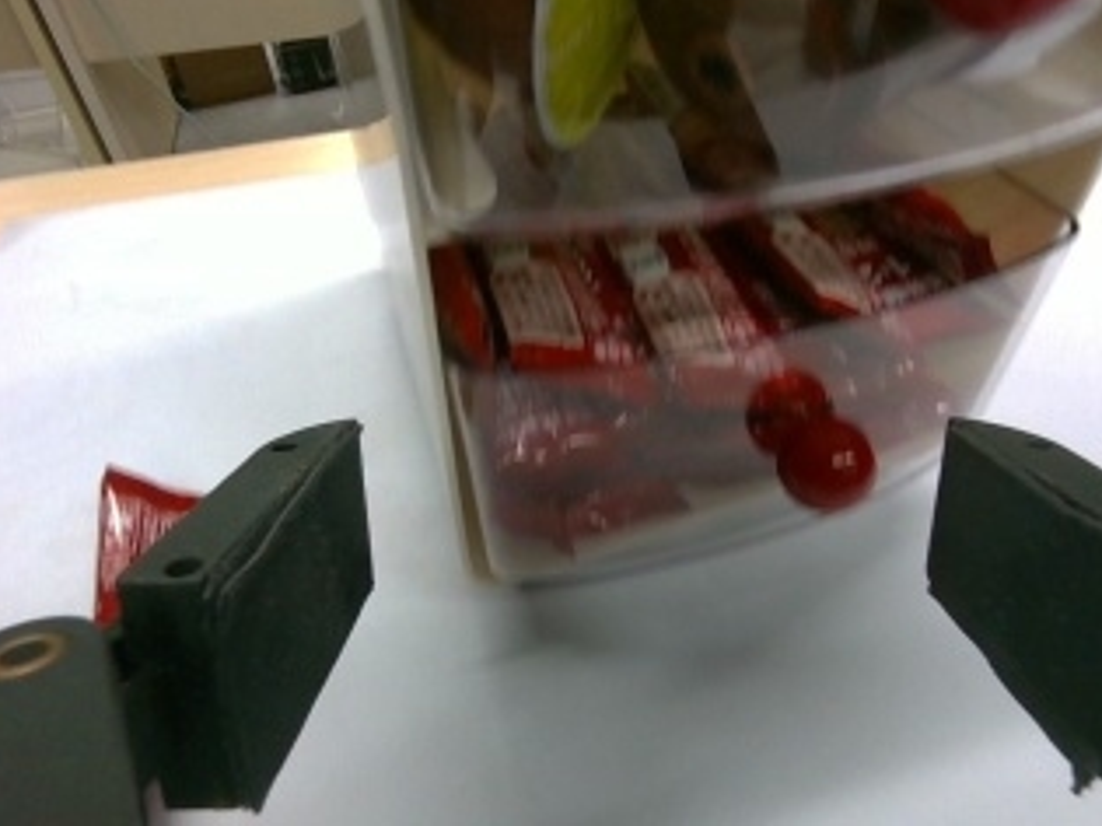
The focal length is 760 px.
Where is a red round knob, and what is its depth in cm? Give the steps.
Position in the image: (823, 463)
Endpoints: (795, 498), (862, 431)
Size in pixels = sqrt((862 - 795)**2 + (498 - 431)**2) = 95 px
Actual size ~ 1.6 cm
Distance from the camera = focal length * actual size / size in pixels = 760 * 1.6 / 95 = 12.8 cm
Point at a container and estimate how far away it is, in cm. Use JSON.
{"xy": [725, 250], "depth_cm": 15.3}
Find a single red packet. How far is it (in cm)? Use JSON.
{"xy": [127, 526], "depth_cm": 17.3}
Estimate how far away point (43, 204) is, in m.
0.347
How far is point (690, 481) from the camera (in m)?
0.156
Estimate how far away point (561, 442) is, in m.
0.138
